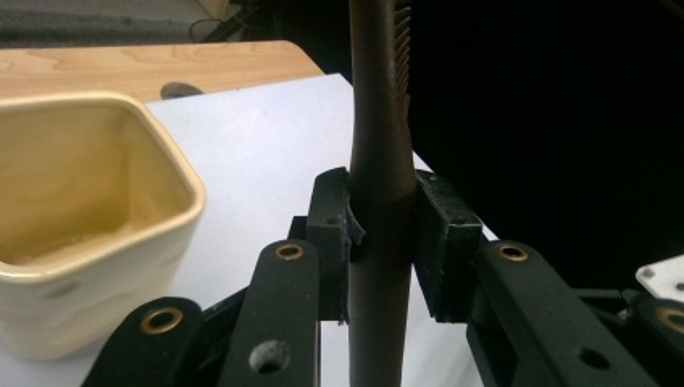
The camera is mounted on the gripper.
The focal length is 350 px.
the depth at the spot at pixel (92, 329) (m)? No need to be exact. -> The spot at pixel (92, 329) sits about 0.18m away.
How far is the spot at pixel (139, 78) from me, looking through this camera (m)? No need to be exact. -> It's about 0.36m away.
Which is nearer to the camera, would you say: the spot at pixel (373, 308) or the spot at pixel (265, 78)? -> The closer one is the spot at pixel (373, 308).
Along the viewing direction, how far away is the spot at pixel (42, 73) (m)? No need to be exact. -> 0.31m, roughly.
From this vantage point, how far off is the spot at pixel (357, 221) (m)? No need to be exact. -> 0.09m.
